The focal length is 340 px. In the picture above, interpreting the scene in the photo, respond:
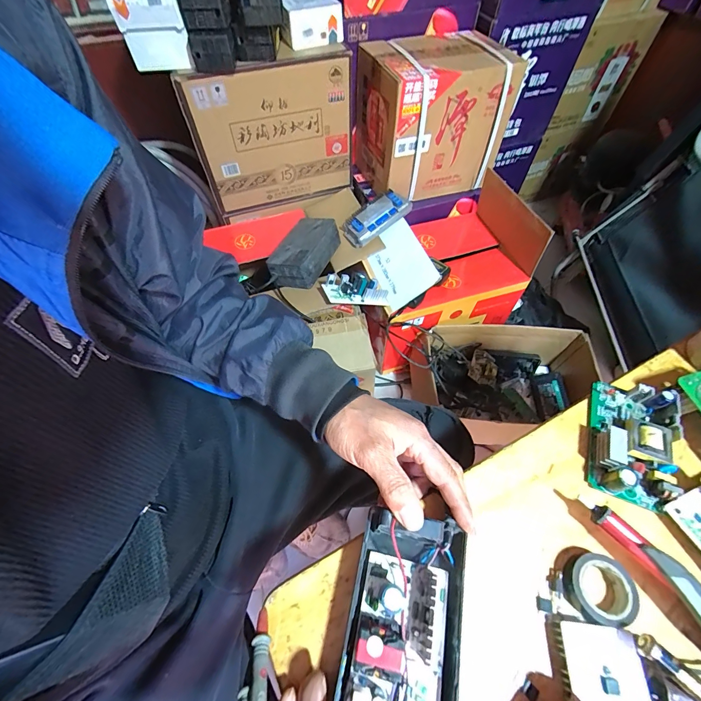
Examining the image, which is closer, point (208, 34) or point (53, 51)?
point (53, 51)

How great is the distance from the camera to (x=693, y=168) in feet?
2.428

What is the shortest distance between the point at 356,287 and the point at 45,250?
0.632 m

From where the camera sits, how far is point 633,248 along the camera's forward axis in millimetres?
847

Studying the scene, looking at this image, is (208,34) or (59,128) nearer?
(59,128)

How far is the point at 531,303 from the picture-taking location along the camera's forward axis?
1158 millimetres

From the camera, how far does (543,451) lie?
0.353 metres

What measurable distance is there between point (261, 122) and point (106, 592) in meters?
0.873

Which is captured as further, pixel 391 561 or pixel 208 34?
pixel 208 34

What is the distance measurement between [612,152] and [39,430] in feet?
4.905

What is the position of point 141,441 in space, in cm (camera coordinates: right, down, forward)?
(-17.6, 7.7, 28.9)

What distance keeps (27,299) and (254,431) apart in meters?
0.308

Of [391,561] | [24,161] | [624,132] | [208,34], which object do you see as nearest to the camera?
[24,161]

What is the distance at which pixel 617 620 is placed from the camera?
26.5 cm

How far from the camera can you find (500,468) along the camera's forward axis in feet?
1.128

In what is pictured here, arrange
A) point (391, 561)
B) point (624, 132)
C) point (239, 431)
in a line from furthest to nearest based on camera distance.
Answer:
point (624, 132)
point (239, 431)
point (391, 561)

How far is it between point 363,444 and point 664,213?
972 millimetres

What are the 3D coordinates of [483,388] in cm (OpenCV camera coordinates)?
(35.3, 10.1, 90.9)

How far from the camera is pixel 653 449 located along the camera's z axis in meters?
0.327

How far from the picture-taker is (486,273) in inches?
34.70

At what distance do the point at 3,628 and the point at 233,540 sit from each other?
8.20 inches

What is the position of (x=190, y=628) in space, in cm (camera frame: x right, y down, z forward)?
(-16.8, 29.2, 36.0)

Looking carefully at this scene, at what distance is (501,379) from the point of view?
96.4 cm
